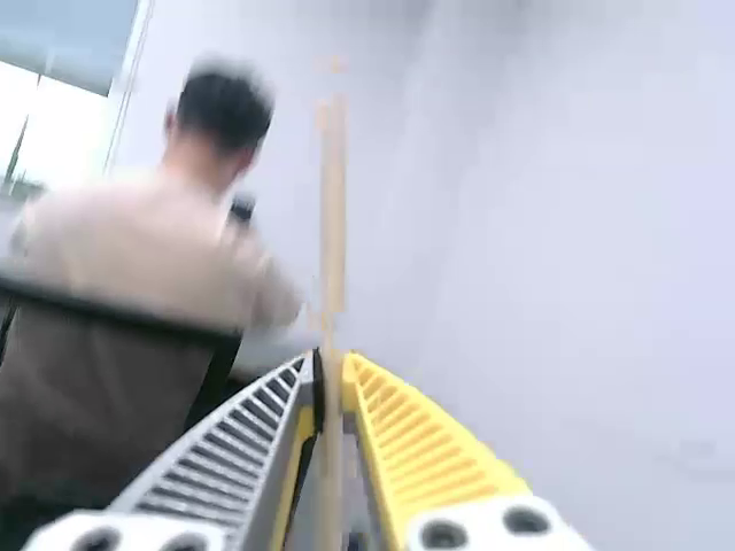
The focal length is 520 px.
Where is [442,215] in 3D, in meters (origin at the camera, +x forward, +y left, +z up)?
(1.573, -0.265, 0.163)

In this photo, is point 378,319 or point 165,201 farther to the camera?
point 378,319

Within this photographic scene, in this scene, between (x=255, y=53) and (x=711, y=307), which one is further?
(x=255, y=53)

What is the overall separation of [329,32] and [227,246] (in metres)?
1.042

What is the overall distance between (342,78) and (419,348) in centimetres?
83.7

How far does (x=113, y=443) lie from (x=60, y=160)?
1816 mm

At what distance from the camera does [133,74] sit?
1.503m

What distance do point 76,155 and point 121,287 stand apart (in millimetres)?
1713

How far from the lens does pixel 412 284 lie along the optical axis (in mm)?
1587

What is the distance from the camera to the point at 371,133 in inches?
62.77

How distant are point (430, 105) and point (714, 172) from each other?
94.8 centimetres

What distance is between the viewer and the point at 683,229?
826mm

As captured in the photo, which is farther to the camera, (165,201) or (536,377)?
(536,377)

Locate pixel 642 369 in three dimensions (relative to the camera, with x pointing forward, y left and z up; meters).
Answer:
(0.827, -0.454, -0.158)

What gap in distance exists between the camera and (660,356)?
80.4 cm

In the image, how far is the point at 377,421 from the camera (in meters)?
0.102

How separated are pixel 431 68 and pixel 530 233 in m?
0.767

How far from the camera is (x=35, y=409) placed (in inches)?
26.89

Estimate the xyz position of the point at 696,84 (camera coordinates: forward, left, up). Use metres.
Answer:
(0.876, -0.573, 0.310)

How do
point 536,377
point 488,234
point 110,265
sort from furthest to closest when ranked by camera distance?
point 488,234, point 536,377, point 110,265

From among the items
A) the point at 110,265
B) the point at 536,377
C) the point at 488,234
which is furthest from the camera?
the point at 488,234

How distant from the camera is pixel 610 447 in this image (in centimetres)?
84.4

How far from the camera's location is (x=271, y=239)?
1577 millimetres
